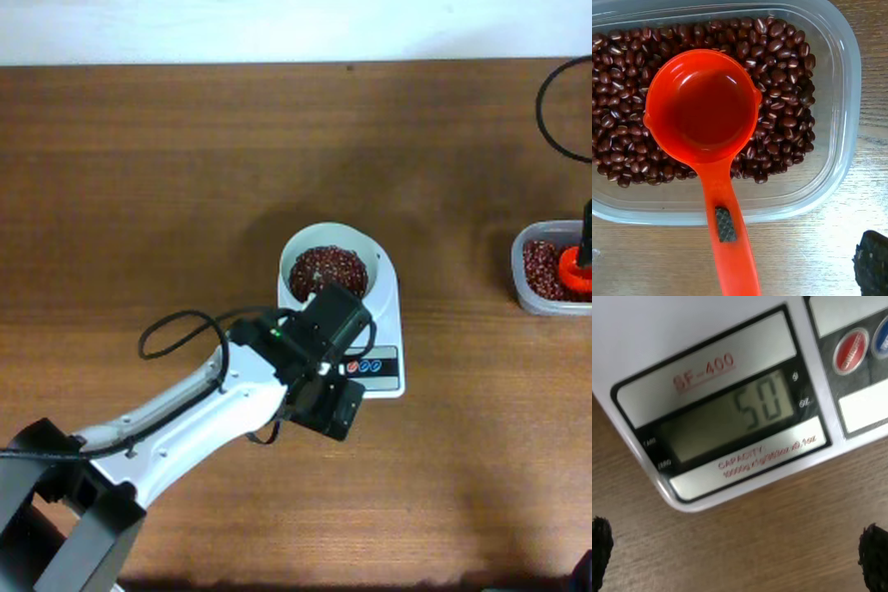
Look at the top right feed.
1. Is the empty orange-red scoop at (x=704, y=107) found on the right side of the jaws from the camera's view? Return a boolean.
false
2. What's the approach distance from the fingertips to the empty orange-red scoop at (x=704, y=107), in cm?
7.1 cm
